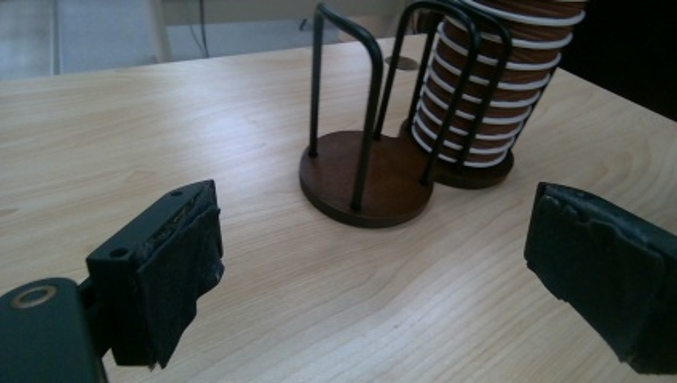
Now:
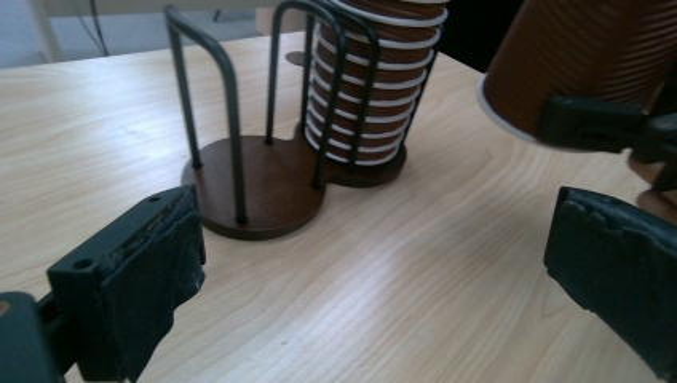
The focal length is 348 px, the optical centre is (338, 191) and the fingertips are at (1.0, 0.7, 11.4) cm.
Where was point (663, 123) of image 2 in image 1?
out of view
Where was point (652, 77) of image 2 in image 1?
out of view
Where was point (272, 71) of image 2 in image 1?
[392, 69]
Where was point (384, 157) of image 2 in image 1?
[492, 160]
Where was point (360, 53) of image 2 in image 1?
[489, 53]
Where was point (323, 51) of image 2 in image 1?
[447, 52]
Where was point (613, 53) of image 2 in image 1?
out of view
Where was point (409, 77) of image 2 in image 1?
[534, 78]
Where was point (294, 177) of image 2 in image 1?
[403, 173]
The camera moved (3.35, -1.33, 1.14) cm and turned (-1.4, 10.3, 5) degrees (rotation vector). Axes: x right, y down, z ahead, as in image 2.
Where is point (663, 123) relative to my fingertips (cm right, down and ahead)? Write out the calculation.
Same point in image 1: out of view, so can't triangulate
Depth by eye ~ 15.4 cm
Right of the camera = (x - centre x) * depth / focal length = (663 - 338) * 15.4 / 348 = 14.4 cm
Down from the camera = (y - centre y) * depth / focal length = (123 - 191) * 15.4 / 348 = -3.0 cm
Offset = (right, down, depth) - fingertips = (14.4, -3.0, 15.4) - (1.0, 0.7, 11.4) = (13.4, -3.7, 4.0) cm
Between the fingers? no
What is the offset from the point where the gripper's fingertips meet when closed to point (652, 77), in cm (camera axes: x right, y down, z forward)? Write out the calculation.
Same point in image 1: out of view, so can't triangulate
Depth by eye ~ 17.0 cm
Right of the camera ~ 15.5 cm
Down from the camera ~ -5.6 cm
Offset = (right, down, depth) - fingertips = (15.5, -5.6, 17.0) - (1.0, 0.7, 11.4) = (14.5, -6.3, 5.6) cm
Between the fingers? no
